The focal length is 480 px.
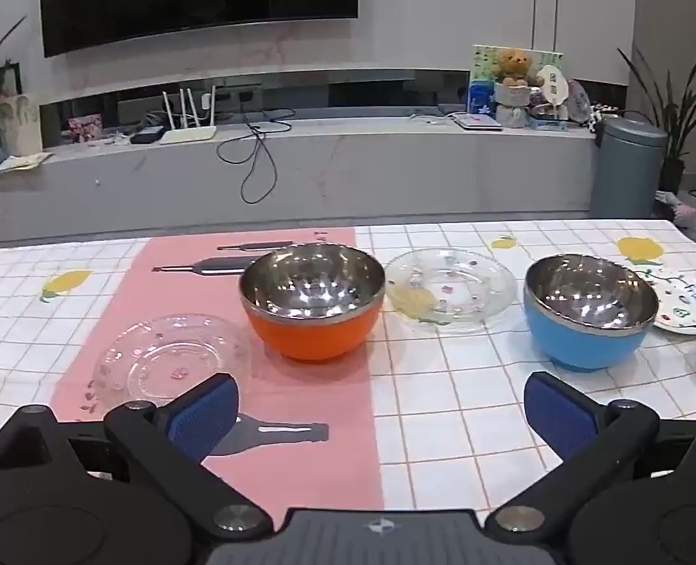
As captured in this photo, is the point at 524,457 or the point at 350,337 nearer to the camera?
the point at 524,457

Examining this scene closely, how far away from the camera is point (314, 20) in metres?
1.497

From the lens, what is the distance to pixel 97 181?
1489 millimetres

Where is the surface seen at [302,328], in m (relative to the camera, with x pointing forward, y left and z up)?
(0.356, 0.034, -0.034)

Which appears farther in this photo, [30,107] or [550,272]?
[30,107]

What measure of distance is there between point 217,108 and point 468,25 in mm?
962

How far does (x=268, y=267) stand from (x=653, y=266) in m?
0.471

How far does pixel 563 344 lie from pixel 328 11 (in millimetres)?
1428

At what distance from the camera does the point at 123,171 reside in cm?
147.9

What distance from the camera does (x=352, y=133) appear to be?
148.6 cm

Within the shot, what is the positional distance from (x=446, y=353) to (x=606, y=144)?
137.7 centimetres

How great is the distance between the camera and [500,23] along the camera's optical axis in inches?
59.95

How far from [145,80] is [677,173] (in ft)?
6.956

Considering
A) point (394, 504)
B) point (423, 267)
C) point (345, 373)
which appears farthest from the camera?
point (423, 267)

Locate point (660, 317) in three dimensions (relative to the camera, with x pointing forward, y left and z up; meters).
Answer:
(0.433, -0.331, -0.041)

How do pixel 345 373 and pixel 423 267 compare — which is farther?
pixel 423 267

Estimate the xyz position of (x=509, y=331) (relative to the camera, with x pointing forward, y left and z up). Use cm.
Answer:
(43.5, -15.2, -4.8)

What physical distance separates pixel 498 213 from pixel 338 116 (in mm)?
684

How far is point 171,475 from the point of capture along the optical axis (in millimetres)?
73

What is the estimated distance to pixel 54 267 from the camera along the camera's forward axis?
56.9 cm

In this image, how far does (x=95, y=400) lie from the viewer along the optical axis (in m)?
0.363

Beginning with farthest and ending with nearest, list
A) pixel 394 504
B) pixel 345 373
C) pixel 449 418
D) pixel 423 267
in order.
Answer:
1. pixel 423 267
2. pixel 345 373
3. pixel 449 418
4. pixel 394 504

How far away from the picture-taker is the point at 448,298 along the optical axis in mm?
489
